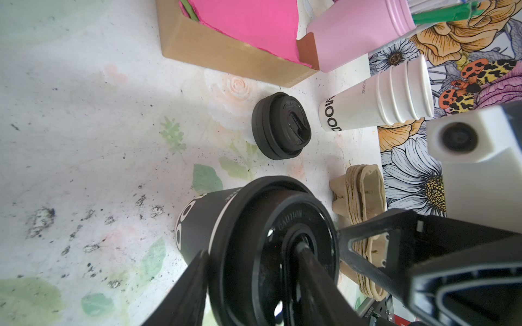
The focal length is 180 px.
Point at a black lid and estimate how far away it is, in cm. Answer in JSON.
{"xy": [281, 130], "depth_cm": 23.0}
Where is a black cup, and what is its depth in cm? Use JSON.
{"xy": [245, 222], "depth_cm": 8.8}
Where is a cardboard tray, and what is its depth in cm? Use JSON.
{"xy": [193, 44], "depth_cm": 17.3}
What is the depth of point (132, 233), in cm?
15.2
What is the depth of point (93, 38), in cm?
15.1
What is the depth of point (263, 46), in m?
0.22
